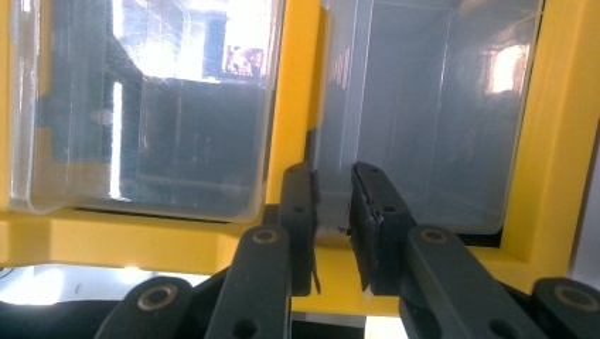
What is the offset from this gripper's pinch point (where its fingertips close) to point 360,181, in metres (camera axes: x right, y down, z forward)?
(0.007, -0.003, -0.025)

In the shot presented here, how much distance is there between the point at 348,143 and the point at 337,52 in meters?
0.03

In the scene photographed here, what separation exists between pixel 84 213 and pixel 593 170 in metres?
0.16

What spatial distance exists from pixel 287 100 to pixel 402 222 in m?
0.05

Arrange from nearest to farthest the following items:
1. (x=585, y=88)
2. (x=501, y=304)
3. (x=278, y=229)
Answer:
(x=501, y=304) < (x=278, y=229) < (x=585, y=88)

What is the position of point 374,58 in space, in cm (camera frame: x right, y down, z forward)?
(2.4, -3.6, 9.9)

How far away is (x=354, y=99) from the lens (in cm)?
10.0

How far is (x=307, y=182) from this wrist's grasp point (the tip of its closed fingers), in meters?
0.03

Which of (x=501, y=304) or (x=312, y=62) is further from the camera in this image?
(x=312, y=62)

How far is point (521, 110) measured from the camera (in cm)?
10.1

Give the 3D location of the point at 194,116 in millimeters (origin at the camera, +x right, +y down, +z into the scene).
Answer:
(-33, -17, 97)

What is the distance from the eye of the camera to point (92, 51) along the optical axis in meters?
0.10

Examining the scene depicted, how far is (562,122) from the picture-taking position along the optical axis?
91mm

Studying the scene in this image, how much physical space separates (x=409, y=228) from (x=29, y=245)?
10.9 cm

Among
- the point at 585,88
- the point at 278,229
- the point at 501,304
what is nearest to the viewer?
the point at 501,304

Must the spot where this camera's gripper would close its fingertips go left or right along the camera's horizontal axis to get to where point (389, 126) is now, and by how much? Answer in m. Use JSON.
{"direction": "right", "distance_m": 0.020}

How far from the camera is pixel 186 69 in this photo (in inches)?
3.77

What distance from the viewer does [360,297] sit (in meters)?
0.10

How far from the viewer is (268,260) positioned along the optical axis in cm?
6.0

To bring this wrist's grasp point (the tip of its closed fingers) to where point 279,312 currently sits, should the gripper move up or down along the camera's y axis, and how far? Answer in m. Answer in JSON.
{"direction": "down", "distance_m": 0.017}

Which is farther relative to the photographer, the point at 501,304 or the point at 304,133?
the point at 304,133

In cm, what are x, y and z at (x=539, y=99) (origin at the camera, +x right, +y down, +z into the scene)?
(7.6, -2.2, 9.6)

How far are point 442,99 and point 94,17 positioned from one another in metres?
0.11

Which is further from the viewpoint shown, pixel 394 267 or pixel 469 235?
pixel 469 235

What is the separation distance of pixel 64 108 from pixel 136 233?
0.151 feet

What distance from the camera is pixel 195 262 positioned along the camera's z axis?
0.09 metres

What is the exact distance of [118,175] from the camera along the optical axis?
97mm
